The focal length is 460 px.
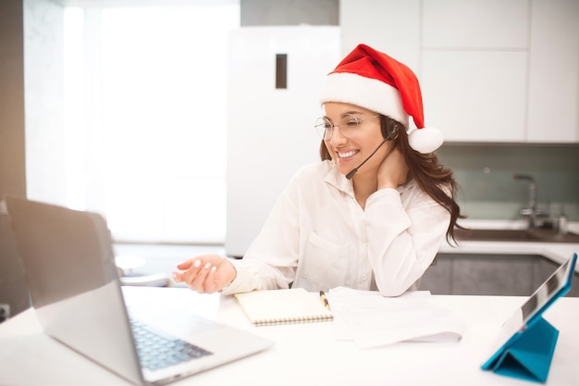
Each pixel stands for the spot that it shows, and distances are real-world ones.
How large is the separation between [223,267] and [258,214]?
1581 mm

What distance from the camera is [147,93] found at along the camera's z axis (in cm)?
396

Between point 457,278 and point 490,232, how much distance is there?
485 mm

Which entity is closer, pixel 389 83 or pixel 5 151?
pixel 389 83

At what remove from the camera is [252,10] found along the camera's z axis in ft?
10.9

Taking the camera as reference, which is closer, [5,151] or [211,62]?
[5,151]

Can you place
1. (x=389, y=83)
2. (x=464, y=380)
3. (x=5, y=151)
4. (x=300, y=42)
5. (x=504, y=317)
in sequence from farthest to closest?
1. (x=5, y=151)
2. (x=300, y=42)
3. (x=389, y=83)
4. (x=504, y=317)
5. (x=464, y=380)

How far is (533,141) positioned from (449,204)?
5.72 feet

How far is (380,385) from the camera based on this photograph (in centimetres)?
69

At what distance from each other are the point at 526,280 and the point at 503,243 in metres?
0.23

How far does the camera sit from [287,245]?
1417 mm

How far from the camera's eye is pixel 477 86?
270 cm

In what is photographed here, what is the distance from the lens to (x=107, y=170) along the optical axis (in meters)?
4.04

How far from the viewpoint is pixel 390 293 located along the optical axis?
44.5 inches

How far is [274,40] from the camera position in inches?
103

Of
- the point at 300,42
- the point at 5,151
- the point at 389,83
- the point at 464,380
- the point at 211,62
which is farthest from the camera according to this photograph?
the point at 211,62

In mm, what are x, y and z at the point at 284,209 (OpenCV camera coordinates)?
(-16, 53, 1457)

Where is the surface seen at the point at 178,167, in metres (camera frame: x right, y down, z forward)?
(-0.97, -0.23, 4.01)

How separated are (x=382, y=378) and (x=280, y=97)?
2.09m

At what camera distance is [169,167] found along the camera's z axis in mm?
4008

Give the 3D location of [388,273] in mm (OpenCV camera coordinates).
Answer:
(248, 200, 1146)

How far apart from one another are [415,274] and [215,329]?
556mm

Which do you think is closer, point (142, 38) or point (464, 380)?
point (464, 380)
